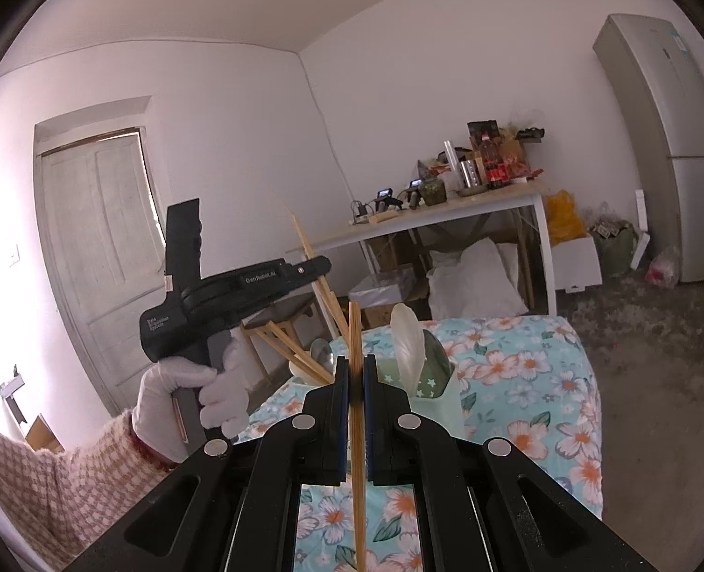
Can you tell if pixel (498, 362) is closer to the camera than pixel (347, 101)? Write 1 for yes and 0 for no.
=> 1
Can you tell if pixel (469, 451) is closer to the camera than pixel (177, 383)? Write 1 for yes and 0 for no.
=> 1
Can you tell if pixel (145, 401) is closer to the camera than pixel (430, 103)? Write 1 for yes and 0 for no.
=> 1
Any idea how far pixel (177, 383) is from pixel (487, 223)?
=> ~77.3 inches
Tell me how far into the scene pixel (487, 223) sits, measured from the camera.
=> ~69.3 inches
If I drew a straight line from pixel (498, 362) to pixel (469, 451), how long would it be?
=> ~14.3 inches
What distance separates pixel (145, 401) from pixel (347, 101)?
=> ~106.3 inches
